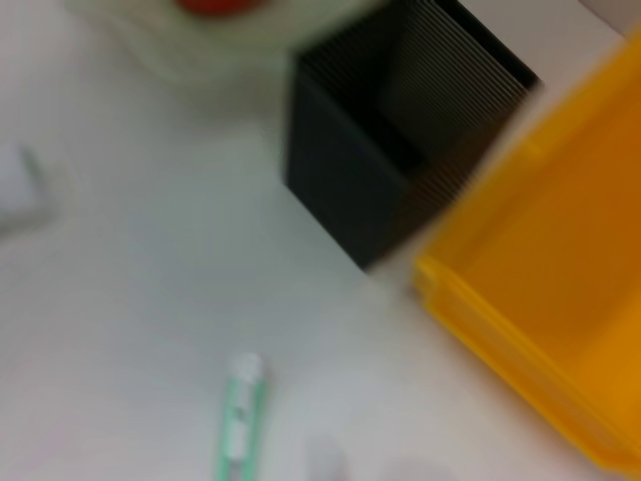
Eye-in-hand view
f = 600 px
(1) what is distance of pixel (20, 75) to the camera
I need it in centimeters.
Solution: about 34.8 centimeters
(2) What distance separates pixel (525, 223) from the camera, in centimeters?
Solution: about 33.8 centimeters
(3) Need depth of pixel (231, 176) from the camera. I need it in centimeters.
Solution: about 33.5 centimeters
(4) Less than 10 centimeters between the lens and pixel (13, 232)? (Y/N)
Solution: N
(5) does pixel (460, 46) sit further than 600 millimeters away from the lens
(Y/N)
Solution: N
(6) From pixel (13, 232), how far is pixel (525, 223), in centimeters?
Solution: about 27.1 centimeters
